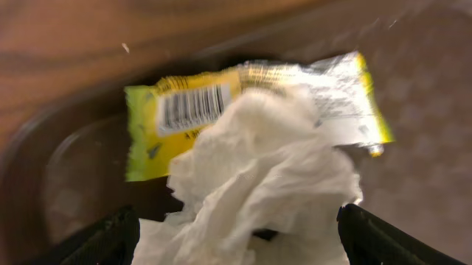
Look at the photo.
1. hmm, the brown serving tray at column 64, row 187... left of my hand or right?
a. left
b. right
a
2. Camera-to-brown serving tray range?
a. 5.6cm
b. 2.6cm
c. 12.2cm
c
